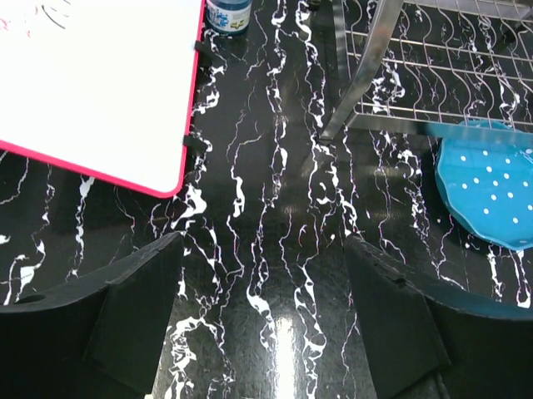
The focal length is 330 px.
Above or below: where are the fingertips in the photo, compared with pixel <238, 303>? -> In the photo, the fingertips are above pixel <238, 303>.
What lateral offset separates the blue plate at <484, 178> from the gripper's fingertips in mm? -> 311 mm to the right, more or less.
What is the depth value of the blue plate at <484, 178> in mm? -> It's 461 mm away.
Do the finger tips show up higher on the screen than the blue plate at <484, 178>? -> No.
